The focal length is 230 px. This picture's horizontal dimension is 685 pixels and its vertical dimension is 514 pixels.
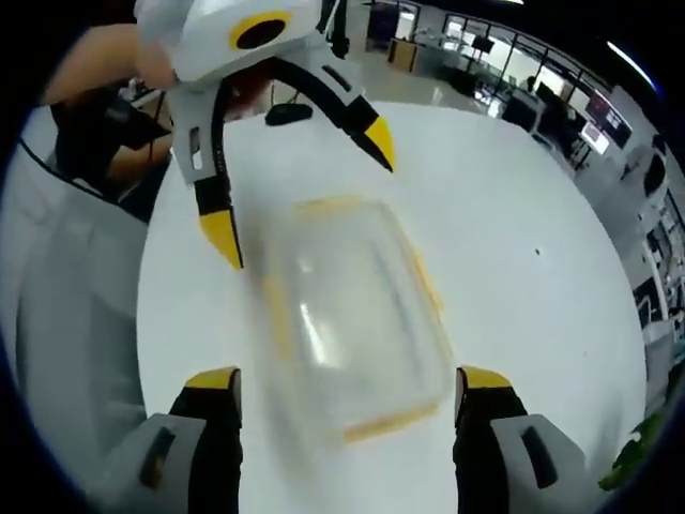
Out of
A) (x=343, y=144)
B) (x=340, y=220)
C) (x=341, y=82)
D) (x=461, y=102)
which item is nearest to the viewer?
(x=341, y=82)

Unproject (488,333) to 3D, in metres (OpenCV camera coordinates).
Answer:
(0.163, 0.081, 0.215)

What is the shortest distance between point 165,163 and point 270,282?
0.42 m

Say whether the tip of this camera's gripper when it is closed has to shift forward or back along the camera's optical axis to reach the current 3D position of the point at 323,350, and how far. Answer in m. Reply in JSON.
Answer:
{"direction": "forward", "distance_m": 0.072}

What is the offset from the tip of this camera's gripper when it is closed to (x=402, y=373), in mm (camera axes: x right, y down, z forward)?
(42, 49, 66)

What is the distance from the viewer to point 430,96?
98.14 inches

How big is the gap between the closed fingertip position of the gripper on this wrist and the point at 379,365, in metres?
0.08

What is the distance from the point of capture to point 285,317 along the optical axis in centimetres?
21.1

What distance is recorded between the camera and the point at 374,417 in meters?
0.17

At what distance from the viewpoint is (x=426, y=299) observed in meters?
0.23

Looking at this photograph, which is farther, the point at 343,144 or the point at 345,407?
the point at 343,144

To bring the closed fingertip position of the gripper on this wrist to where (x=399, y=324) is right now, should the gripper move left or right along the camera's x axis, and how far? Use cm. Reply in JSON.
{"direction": "right", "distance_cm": 4.1}

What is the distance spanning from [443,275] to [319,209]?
171 mm

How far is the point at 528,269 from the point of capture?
0.26 meters

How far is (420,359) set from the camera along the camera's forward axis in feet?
0.66

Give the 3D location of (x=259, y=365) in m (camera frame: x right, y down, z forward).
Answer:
(-0.082, 0.096, 0.187)

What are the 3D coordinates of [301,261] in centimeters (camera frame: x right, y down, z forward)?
(-4.9, -0.2, 24.1)

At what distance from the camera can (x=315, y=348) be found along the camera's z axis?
0.20 m

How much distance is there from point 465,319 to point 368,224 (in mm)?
160

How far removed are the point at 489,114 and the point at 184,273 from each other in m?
4.29

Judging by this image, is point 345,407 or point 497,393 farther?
point 345,407

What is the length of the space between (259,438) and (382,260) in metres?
0.23

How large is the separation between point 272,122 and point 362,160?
218 millimetres

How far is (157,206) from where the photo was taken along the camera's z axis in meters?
0.27

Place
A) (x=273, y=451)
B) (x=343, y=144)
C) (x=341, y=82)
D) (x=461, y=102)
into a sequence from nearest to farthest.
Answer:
(x=341, y=82), (x=273, y=451), (x=343, y=144), (x=461, y=102)

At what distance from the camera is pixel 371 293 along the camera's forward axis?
0.23 m

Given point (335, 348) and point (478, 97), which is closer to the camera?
point (335, 348)
